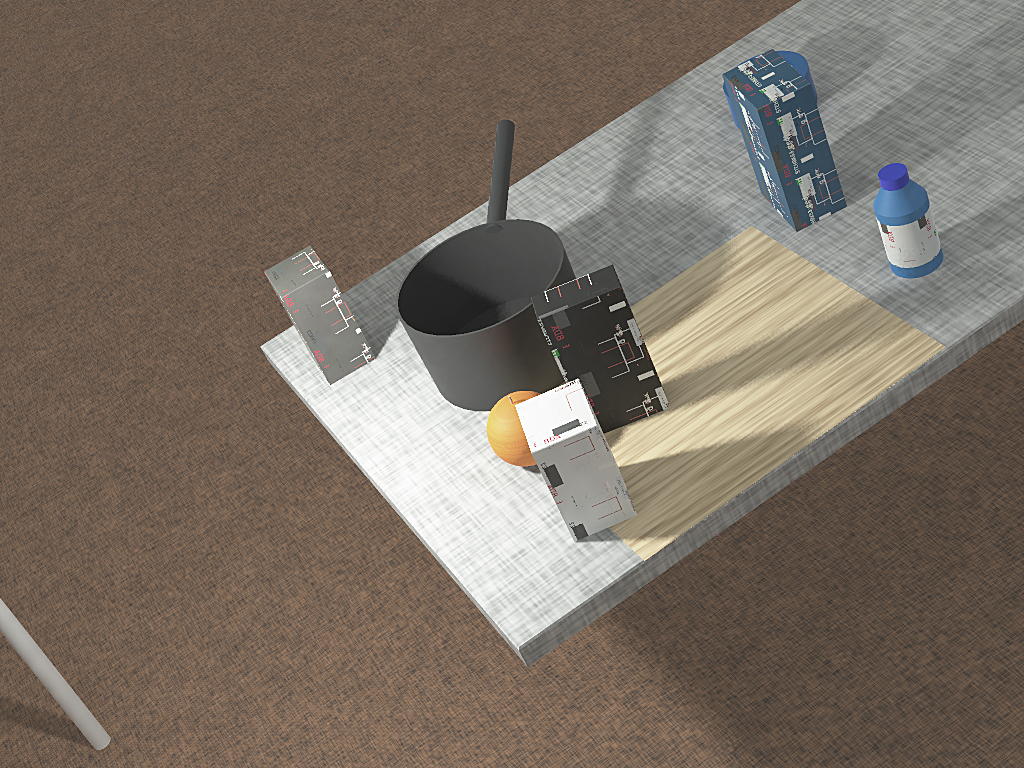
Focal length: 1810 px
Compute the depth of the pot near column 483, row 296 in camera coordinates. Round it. About 2.1 m.
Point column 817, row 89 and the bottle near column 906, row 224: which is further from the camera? Farther: point column 817, row 89
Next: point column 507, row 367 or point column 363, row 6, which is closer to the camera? It looks like point column 507, row 367 is nearer.
